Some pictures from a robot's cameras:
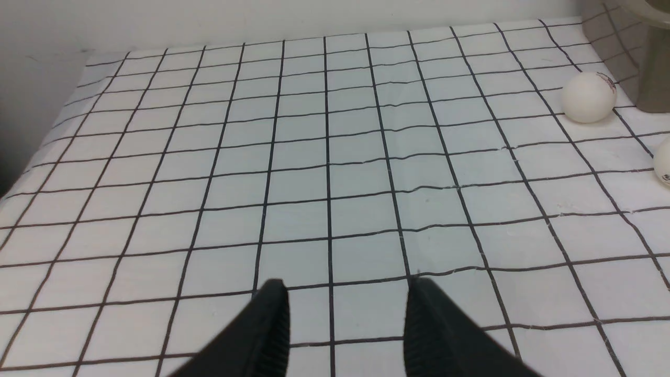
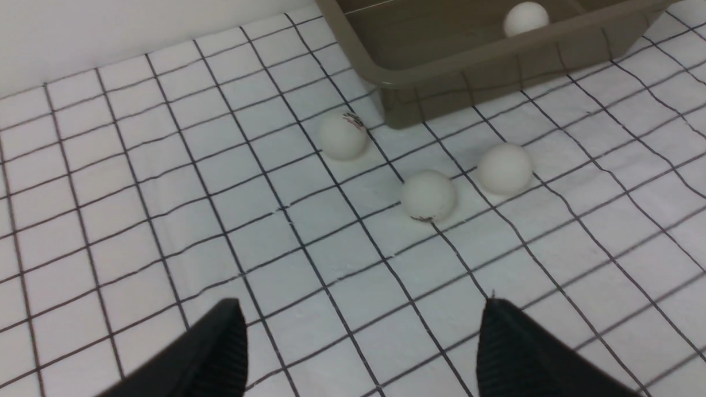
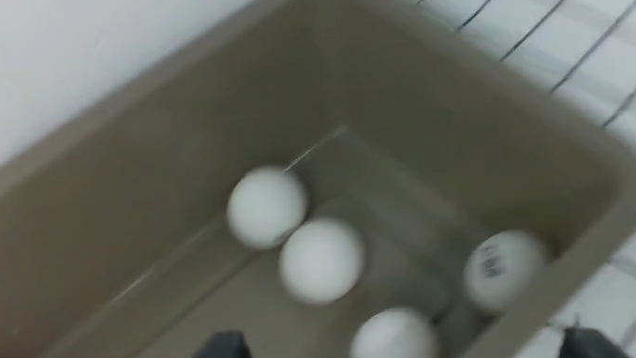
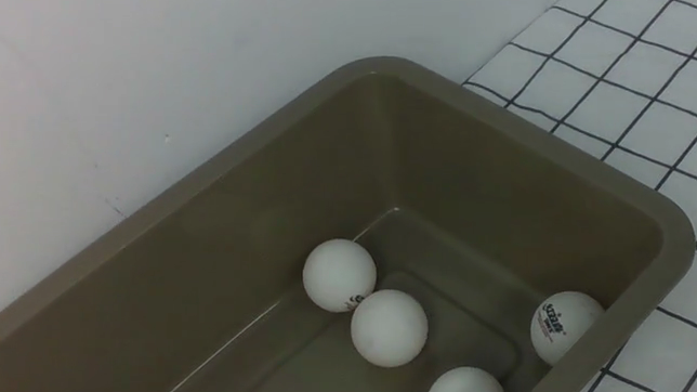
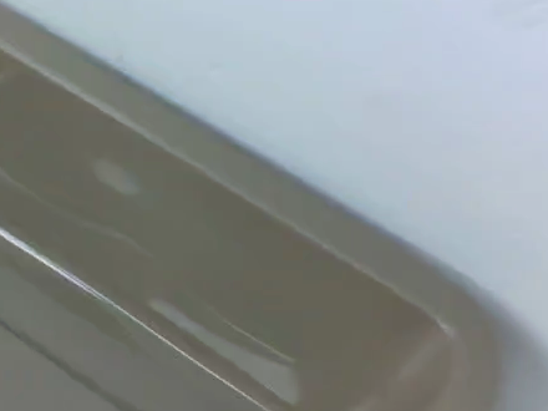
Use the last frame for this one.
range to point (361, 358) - 0.392 m
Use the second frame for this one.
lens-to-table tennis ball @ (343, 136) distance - 0.413 m
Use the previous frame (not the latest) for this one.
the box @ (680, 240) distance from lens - 0.428 m
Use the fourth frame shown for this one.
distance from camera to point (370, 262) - 0.538 m
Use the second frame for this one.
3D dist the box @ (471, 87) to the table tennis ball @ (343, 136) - 0.115 m
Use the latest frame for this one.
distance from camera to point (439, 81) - 0.326 m
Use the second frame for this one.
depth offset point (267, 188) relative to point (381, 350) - 0.079 m
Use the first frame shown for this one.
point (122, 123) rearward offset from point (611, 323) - 0.202 m
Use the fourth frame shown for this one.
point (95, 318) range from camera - 0.483 m
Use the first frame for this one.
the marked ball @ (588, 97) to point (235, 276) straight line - 0.297 m
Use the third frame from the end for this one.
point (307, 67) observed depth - 0.433 m
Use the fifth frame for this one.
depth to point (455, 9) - 0.302 m
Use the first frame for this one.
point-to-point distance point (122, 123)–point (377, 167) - 0.257 m
